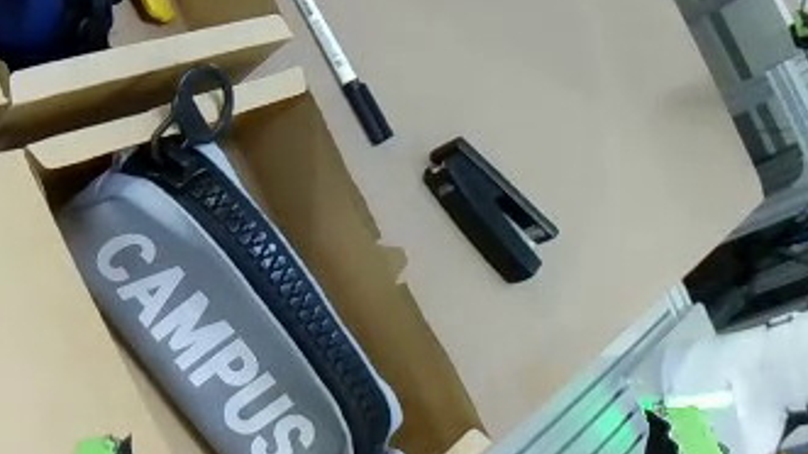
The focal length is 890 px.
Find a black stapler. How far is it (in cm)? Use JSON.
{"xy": [501, 220], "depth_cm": 66.0}
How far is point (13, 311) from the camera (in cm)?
33.9
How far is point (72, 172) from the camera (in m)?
0.404
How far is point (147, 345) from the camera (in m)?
0.426
